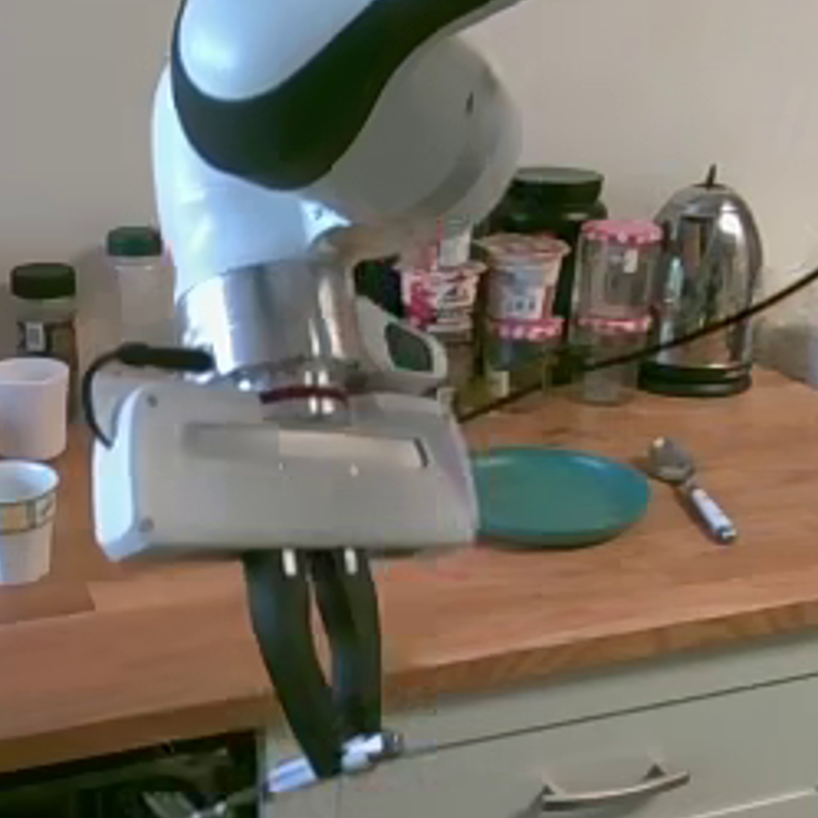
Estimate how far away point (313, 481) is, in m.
0.598
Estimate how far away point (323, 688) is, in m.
0.577
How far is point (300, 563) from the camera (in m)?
0.589
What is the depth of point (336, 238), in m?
0.601
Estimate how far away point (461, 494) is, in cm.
64.4
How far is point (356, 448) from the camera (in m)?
0.620
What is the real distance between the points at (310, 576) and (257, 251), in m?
0.150
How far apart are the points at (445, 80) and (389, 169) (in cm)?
4.2
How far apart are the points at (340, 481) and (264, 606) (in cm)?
6.9
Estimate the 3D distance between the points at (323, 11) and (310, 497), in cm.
20.9
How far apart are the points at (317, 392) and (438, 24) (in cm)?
17.4
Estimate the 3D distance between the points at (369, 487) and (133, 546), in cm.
12.6
